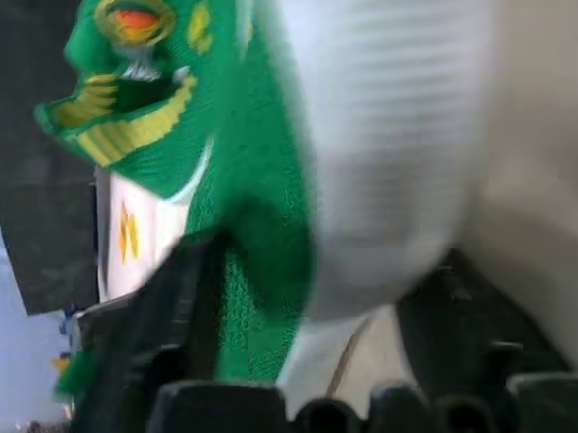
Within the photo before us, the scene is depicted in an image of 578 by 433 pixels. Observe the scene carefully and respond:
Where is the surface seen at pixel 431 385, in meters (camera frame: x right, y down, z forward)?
(0.026, 0.031, 0.077)

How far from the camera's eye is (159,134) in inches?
7.16

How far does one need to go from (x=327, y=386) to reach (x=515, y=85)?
84 millimetres

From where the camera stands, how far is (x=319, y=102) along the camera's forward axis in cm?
9.3

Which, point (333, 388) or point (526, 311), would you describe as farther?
point (333, 388)

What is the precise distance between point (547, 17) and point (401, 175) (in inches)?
1.39

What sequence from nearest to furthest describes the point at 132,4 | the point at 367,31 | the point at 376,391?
the point at 376,391, the point at 367,31, the point at 132,4

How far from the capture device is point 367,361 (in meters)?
0.102

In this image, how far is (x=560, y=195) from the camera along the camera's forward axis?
0.071m

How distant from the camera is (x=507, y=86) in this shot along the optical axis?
7.7 centimetres

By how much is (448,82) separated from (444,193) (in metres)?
0.022

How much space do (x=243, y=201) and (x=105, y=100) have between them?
11.5cm

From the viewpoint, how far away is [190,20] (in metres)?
0.162

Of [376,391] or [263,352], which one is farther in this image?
[263,352]

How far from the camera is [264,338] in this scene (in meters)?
0.110

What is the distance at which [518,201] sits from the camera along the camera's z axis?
0.253ft

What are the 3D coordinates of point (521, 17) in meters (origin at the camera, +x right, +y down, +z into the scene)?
(0.040, -0.034, 0.074)

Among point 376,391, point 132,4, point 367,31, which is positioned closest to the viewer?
point 376,391

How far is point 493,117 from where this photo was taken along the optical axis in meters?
0.080

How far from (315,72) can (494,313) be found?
60 mm

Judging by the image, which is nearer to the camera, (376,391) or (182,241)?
(376,391)

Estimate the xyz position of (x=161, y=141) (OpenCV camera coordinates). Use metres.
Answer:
(-0.055, -0.033, 0.183)

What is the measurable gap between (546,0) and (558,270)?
0.045 m
